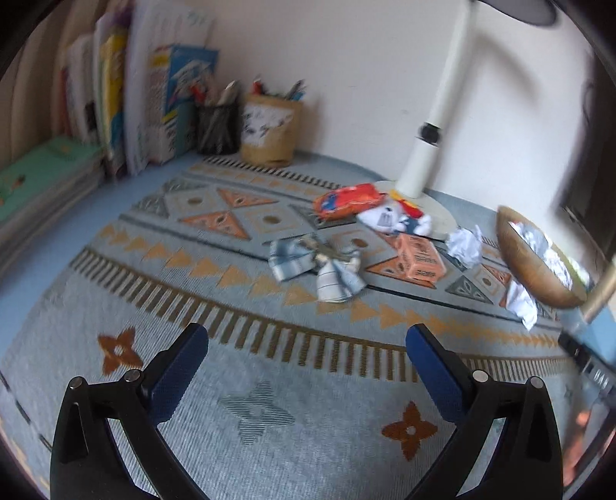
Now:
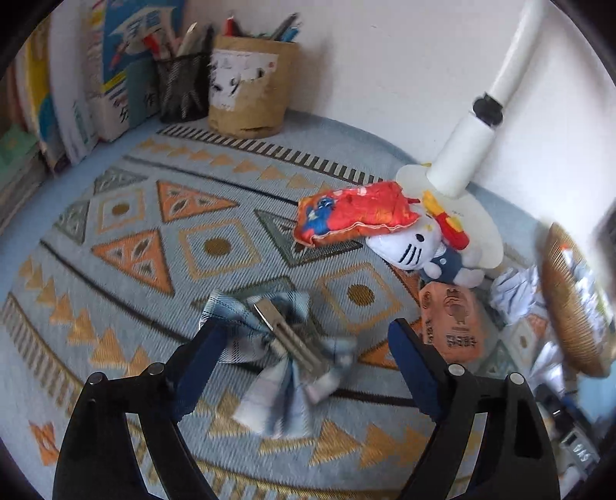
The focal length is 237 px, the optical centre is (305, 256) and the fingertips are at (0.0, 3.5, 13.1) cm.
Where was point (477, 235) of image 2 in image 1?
[434, 216]
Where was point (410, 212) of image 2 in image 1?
[381, 196]
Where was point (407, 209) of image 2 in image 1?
[379, 195]
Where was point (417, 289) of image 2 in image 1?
[393, 242]
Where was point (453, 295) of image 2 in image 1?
[415, 239]
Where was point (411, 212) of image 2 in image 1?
[381, 196]
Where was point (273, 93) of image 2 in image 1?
[289, 137]
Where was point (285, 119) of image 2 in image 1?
[293, 156]
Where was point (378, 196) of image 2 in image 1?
[361, 189]
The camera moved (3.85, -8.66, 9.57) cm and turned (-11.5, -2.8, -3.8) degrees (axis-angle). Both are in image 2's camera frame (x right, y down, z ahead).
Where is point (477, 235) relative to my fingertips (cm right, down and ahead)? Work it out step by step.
In image 1: (434, 216)
Lens distortion: large, but it has little effect on this depth
Without the rotation = (434, 216) rotated by (11.5, 2.8, 3.8) degrees = (461, 173)
Disparity in y = 173 - 235 = -62 px
Pixels from centre = 173 - 256 = -83 px
Depth = (focal length × move down - pixels from centre × move ahead) / disparity = (237 × (-8.66) - (-83) × 9.57) / (-62) = (-2052.42 - (-794.31)) / (-62) = -1258.11 / (-62) = 20.3 cm
Right of the camera ≈ 18.3 cm
Down from the camera ≈ -2.2 cm
Offset = (right, down, depth) - fingertips = (18.3, -2.2, 20.3) - (0.0, 3.5, 13.1) = (18.3, -5.7, 7.2) cm
Would closing now pinch that exact spot? no
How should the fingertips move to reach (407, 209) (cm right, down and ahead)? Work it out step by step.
In image 1: (379, 195)
Lens distortion: small
Without the rotation = (379, 195) rotated by (11.5, 2.8, 3.8) degrees = (404, 145)
Disparity in y = 145 - 209 = -64 px
Pixels from centre = 145 - 256 = -111 px
Depth = (focal length × move down - pixels from centre × move ahead) / disparity = (237 × (-8.66) - (-111) × 9.57) / (-64) = (-2052.42 - (-1062.27)) / (-64) = -990.15 / (-64) = 15.5 cm
Right of the camera ≈ 7.2 cm
Down from the camera ≈ -3.3 cm
Offset = (right, down, depth) - fingertips = (7.2, -3.3, 15.5) - (0.0, 3.5, 13.1) = (7.2, -6.8, 2.4) cm
Would closing now pinch that exact spot? no
